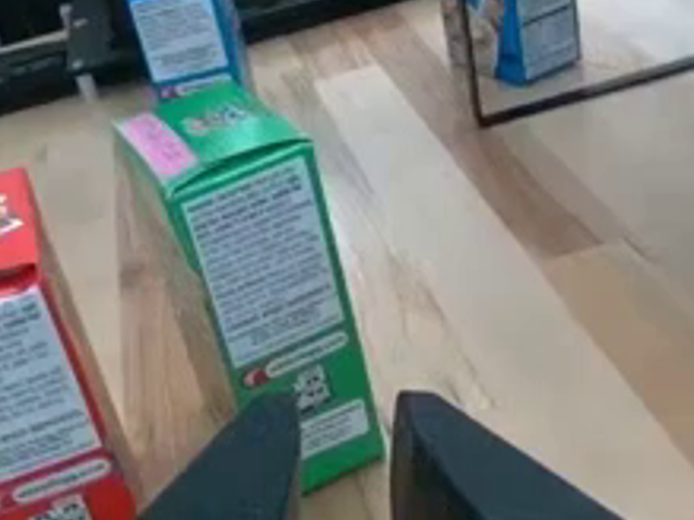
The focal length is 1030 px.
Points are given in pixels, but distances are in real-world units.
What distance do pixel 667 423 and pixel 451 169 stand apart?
0.207 metres

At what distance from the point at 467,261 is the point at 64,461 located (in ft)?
0.699

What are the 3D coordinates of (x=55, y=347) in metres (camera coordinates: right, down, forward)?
(-0.076, 0.023, 0.260)

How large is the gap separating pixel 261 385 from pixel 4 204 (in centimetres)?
9.5

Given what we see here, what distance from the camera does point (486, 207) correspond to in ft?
1.549

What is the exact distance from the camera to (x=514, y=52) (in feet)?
1.912

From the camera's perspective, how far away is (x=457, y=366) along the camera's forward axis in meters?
0.379

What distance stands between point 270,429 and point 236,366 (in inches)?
8.60

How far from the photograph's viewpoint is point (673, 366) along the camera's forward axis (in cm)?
35.9

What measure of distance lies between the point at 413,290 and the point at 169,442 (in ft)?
0.386

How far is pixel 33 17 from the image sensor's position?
99.9cm

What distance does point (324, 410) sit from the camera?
330 mm

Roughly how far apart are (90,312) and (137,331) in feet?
0.125

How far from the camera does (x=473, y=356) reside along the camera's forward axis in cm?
38.1

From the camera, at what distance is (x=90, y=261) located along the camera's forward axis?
0.526 metres

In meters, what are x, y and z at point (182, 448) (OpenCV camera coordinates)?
(-0.063, 0.071, 0.381)

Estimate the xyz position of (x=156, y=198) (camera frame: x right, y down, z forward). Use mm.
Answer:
(-55, -18, 291)

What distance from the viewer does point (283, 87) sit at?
25.61 inches
